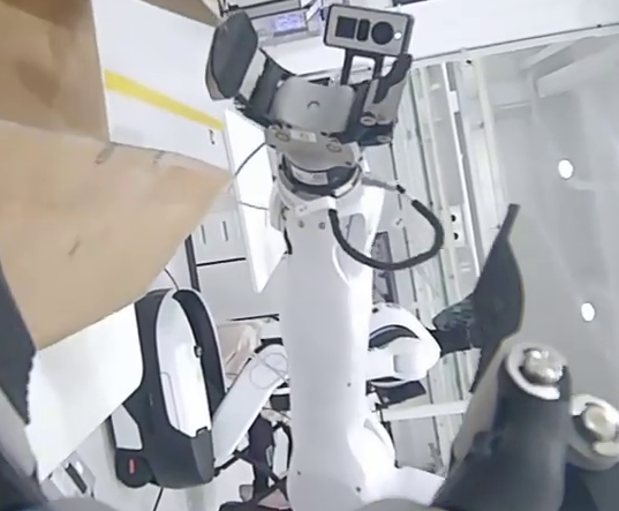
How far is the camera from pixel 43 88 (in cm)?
30.9

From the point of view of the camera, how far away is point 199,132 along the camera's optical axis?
3866 mm

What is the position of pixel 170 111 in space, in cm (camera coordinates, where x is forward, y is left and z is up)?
(328.4, 85.5, 89.1)

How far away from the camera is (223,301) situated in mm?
3394

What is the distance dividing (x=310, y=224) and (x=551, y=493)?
16.68 inches

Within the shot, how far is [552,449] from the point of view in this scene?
79mm

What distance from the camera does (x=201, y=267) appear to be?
10.988 feet

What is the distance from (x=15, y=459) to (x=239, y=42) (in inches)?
12.98

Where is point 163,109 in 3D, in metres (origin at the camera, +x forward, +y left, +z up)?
(3.155, 0.865, 0.872)

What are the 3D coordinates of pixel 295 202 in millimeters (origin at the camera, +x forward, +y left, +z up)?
(476, 11, 46)

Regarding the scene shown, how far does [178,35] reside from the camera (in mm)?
3707

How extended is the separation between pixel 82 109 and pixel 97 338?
414mm

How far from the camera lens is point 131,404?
6.323 ft

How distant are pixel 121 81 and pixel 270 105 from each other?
8.110 ft

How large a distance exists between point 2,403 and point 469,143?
7.172 metres

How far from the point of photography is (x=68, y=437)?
596mm

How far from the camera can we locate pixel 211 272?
336.0 cm

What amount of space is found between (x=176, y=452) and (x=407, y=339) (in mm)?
890
